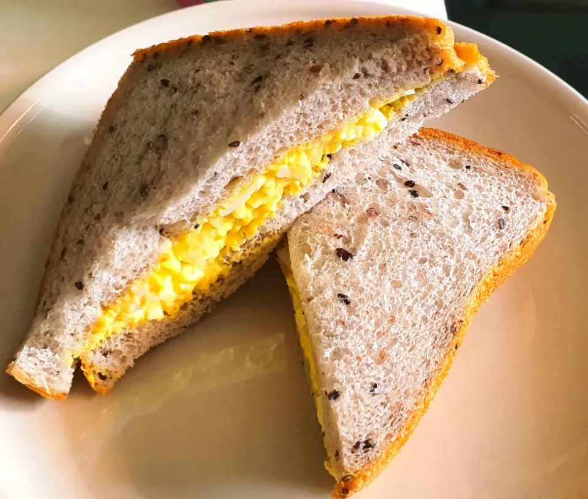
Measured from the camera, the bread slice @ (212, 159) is 216 mm away.
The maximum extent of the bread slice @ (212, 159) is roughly 135 mm.
